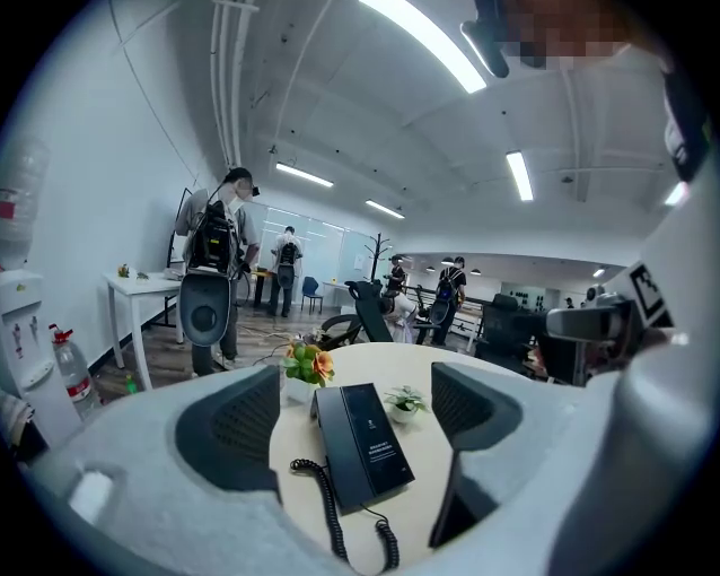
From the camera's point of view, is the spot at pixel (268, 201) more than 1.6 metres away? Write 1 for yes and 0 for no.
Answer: 1
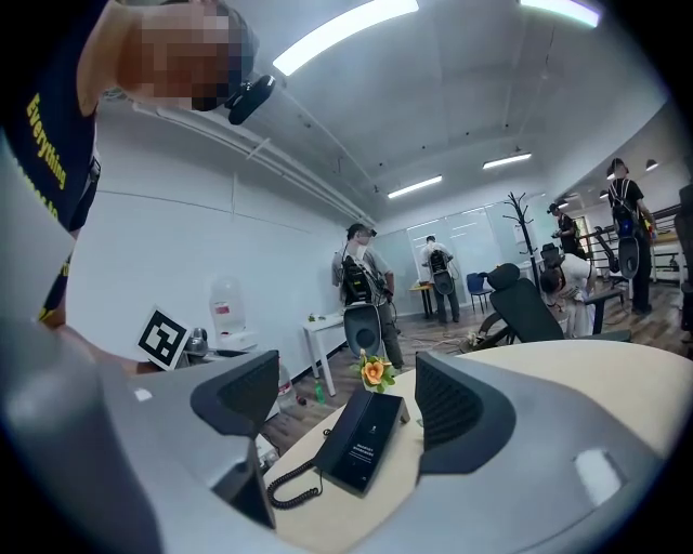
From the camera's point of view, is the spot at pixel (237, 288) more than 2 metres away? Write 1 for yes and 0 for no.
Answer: 0
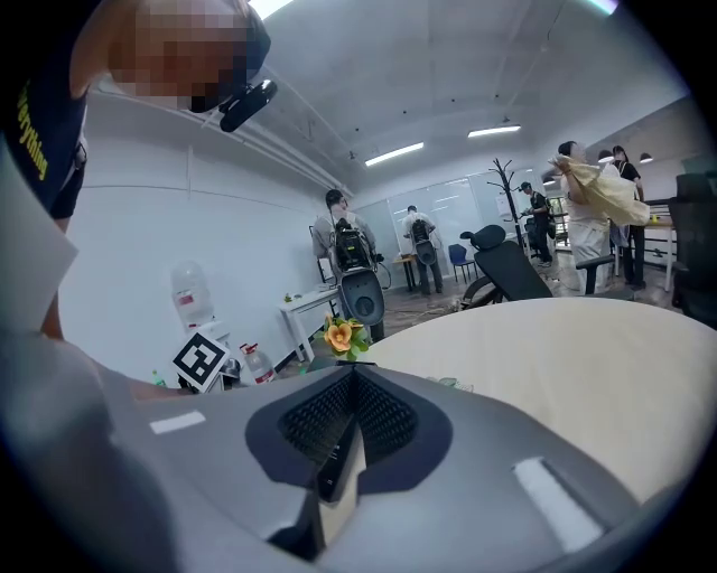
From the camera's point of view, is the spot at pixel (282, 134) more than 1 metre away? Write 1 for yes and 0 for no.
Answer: 1
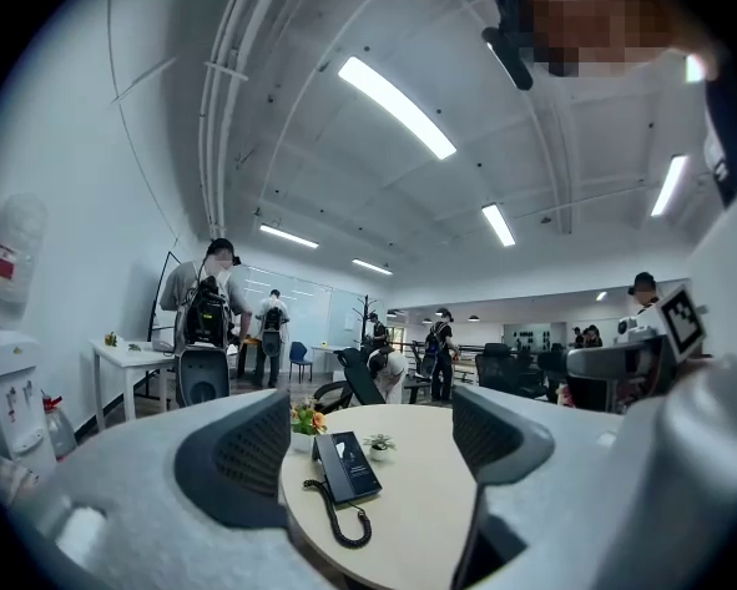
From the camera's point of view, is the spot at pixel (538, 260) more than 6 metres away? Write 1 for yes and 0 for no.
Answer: 0
